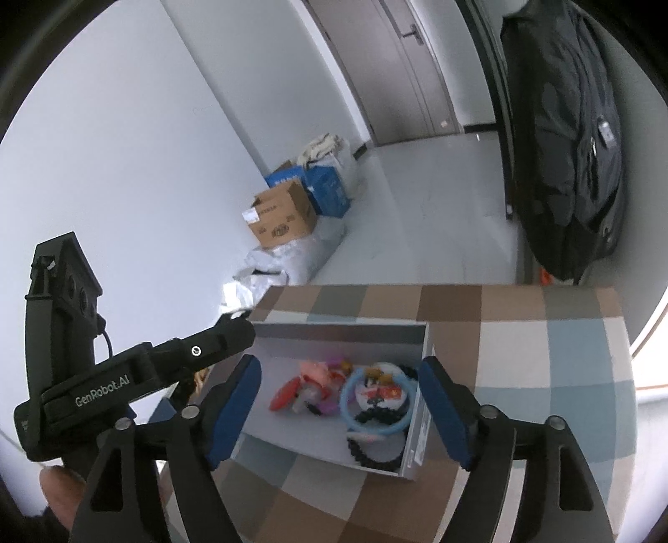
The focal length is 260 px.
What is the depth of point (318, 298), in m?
0.313
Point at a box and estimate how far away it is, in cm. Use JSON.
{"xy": [282, 215], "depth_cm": 103.3}
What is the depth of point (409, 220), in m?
1.119
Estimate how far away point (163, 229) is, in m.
0.806
